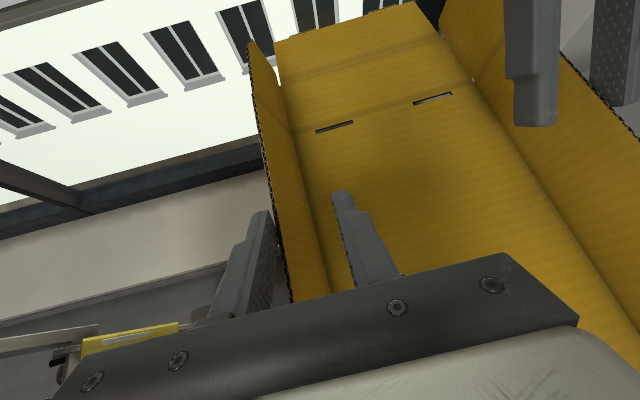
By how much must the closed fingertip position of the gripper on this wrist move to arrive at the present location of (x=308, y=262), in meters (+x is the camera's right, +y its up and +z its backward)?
(0.002, -0.032, -0.016)

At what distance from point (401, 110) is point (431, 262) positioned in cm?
13.8

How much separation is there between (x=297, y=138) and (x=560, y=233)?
0.712 feet

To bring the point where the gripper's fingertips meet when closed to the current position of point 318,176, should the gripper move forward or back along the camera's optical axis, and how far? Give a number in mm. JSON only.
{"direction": "forward", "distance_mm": 72}

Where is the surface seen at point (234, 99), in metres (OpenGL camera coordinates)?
(-2.412, 2.836, -7.265)

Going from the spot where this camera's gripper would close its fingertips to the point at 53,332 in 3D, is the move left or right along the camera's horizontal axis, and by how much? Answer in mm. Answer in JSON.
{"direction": "left", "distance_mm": 314}

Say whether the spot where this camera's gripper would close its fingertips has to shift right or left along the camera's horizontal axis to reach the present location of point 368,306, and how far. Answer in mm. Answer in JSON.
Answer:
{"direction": "right", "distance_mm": 20}

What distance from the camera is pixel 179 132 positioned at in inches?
311.68

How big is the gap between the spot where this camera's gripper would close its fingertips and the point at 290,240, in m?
0.018

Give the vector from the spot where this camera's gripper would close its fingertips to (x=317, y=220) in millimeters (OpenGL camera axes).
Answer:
(7, -8, -58)

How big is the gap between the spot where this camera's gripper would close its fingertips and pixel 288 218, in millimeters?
16

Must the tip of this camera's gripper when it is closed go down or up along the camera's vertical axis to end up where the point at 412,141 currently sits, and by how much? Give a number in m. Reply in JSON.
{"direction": "up", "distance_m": 0.060}

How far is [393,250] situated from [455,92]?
0.527ft

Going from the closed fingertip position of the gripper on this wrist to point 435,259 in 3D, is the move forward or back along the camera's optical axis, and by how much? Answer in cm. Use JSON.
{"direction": "forward", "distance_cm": 3.5}

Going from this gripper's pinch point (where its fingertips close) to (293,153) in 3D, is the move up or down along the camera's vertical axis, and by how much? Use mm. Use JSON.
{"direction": "up", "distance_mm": 50}

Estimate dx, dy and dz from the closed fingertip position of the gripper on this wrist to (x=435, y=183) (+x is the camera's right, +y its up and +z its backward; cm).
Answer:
(10.3, 2.2, -5.6)

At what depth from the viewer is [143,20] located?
5.059 meters

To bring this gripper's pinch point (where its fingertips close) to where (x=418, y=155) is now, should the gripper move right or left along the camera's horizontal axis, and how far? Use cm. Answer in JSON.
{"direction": "right", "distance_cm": 9.3}

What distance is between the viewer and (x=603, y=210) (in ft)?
0.527

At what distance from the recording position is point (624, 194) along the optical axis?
0.149 m
